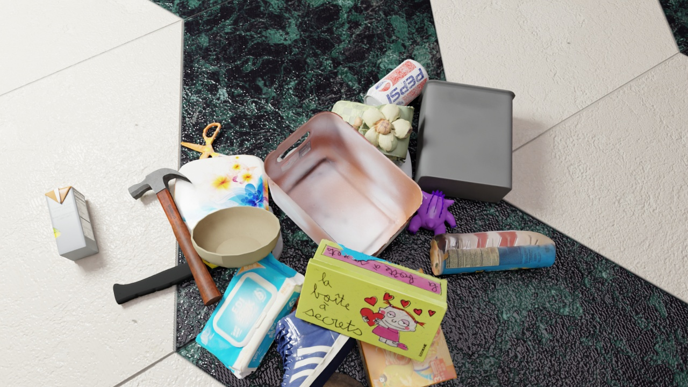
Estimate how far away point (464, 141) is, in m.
0.976
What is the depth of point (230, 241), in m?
0.841
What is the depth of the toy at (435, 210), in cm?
98.2
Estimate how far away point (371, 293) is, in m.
0.750
